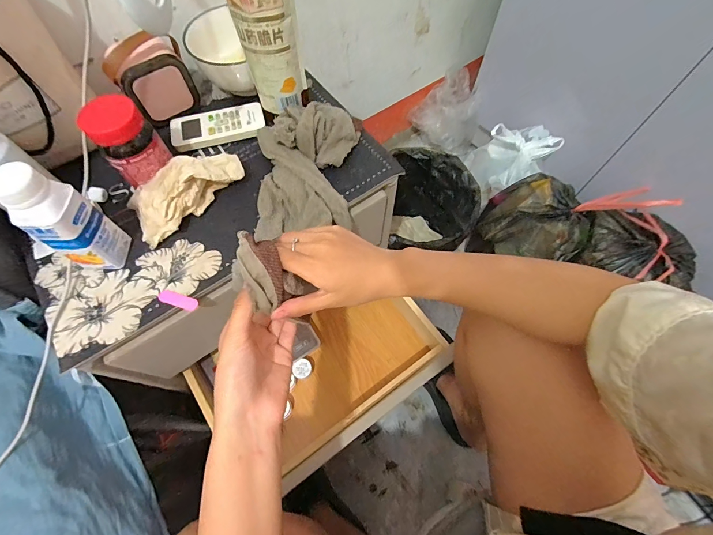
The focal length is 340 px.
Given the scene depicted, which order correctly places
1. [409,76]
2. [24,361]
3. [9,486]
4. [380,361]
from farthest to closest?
[409,76] → [380,361] → [24,361] → [9,486]

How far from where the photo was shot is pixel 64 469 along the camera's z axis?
366 mm

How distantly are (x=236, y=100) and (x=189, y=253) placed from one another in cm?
28.0

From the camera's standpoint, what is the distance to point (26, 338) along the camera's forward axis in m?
0.400

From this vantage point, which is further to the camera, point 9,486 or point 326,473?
point 326,473

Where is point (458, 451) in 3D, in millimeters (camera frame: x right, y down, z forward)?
(210, 380, 702)

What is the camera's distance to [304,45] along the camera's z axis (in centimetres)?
65.0

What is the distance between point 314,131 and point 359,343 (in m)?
0.387

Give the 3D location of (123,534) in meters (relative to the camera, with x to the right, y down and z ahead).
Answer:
(-0.249, 0.286, 0.365)

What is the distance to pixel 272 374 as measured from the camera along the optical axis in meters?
0.302

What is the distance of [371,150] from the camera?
0.481 m

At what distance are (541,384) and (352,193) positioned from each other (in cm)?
31.1

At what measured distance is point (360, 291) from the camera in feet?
1.040

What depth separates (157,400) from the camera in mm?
530

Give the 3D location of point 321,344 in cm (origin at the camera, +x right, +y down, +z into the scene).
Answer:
(-6.7, 14.6, 64.4)

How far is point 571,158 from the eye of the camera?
82.6 centimetres

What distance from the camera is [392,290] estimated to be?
32.2 centimetres

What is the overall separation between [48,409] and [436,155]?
28.78 inches

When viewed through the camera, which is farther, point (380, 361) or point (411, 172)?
point (411, 172)

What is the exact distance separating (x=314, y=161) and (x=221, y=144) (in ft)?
0.477

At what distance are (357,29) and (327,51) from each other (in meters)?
0.075

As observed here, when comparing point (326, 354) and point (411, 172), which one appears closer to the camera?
point (326, 354)

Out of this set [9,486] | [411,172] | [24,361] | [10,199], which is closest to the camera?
[10,199]
